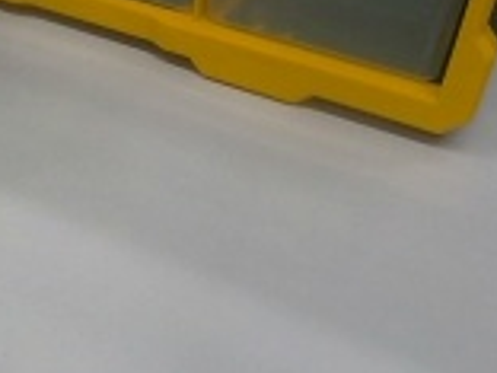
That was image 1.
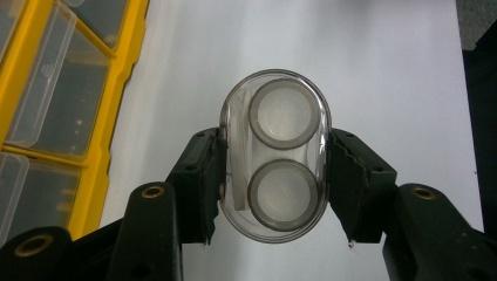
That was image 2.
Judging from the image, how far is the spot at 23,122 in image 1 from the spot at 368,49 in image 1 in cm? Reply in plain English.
Measured point to point, the spot at 23,122 in image 1 and the spot at 368,49 in image 1 are 15.8 centimetres apart.
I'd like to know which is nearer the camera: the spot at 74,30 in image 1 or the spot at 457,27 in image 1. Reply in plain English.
Weighing the spot at 74,30 in image 1 against the spot at 457,27 in image 1 for camera distance, the nearer is the spot at 457,27 in image 1.
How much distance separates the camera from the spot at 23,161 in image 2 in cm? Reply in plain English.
From the lens, the spot at 23,161 in image 2 is about 17.7 centimetres away.
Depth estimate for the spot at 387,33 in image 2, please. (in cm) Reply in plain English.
The distance between the lens and the spot at 387,33 in image 2 is 28.5 centimetres.
